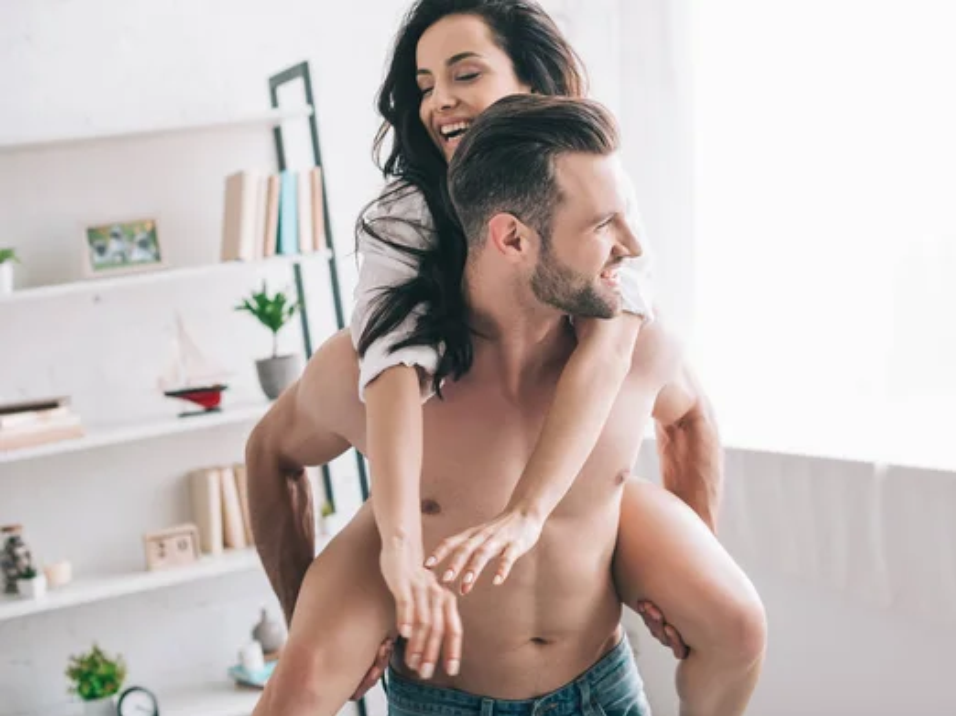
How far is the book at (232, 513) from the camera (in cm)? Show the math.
Endpoints: (225, 466), (236, 549)
Physical size ≈ 20.1 cm
Size in pixels = sqrt((236 - 225)^2 + (549 - 466)^2) = 84 px
Focal length ≈ 1320 px
Distance from the camera = focal length * physical size / size in pixels = 1320 * 20.1 / 84 = 315.9 cm
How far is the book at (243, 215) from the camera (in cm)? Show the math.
Endpoints: (245, 170), (241, 260)
Physical size ≈ 20.9 cm
Size in pixels = sqrt((245 - 241)^2 + (260 - 170)^2) = 90 px
Distance from the camera = focal length * physical size / size in pixels = 1320 * 20.9 / 90 = 306.5 cm
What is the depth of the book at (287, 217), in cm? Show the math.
Endpoints: (288, 170), (287, 254)
Physical size ≈ 19.8 cm
Size in pixels = sqrt((288 - 287)^2 + (254 - 170)^2) = 84 px
Distance from the camera = focal length * physical size / size in pixels = 1320 * 19.8 / 84 = 311.1 cm
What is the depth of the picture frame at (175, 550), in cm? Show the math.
Endpoints: (145, 553), (198, 541)
Physical size ≈ 12.9 cm
Size in pixels = sqrt((198 - 145)^2 + (553 - 541)^2) = 54 px
Distance from the camera = focal length * physical size / size in pixels = 1320 * 12.9 / 54 = 315.3 cm
